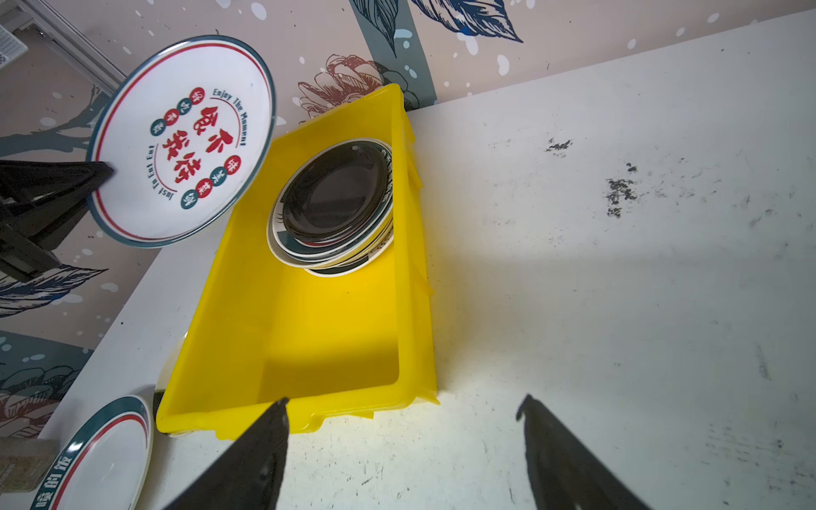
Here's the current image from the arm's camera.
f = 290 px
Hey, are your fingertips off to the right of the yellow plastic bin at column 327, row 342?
yes
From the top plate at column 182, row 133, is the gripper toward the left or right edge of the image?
right
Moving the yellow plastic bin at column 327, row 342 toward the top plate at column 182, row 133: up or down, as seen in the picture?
up
